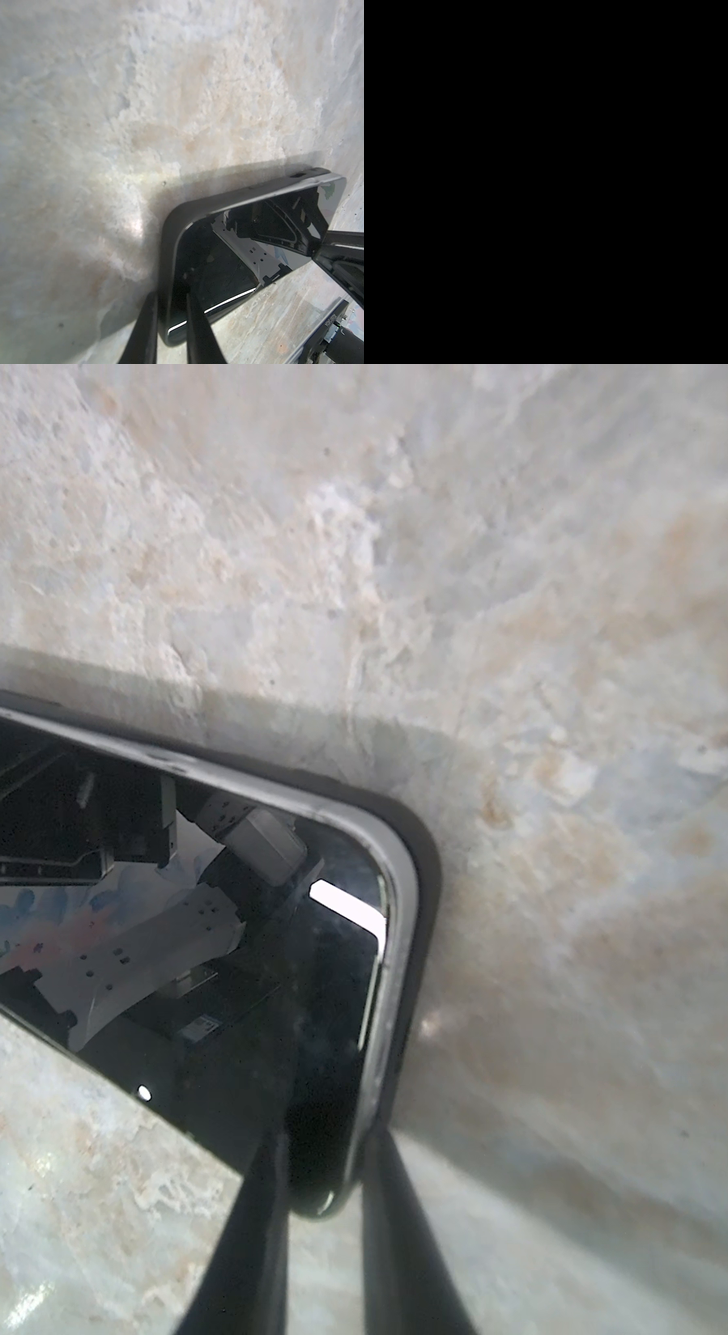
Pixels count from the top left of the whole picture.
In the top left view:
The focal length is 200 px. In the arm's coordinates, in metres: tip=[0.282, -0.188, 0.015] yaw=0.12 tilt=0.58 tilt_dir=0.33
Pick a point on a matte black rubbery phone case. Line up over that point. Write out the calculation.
Matte black rubbery phone case: at (169, 239)
Where the gripper would land: (169, 304)
Error right in the picture ≈ -0.001 m
Error up in the picture ≈ 0.033 m
Picture right, in the arm's axes = (cos(yaw), sin(yaw)) = (cos(0.12), sin(0.12)) = (0.993, 0.120)
Picture up, in the arm's axes = (-sin(yaw), cos(yaw)) = (-0.120, 0.993)
Move = error right × picture right + error up × picture up = -0.001 × (0.993, 0.120) + 0.033 × (-0.120, 0.993) = (-0.005, 0.033) m
Goal = tip + move = (0.282, -0.188) + (-0.005, 0.033) = (0.277, -0.155) m
Distance to move = √((-0.005)² + 0.033²) = 0.033 m
Lined up to begin with (within 0.02 m)? 0.033 ≥ 0.02, so no
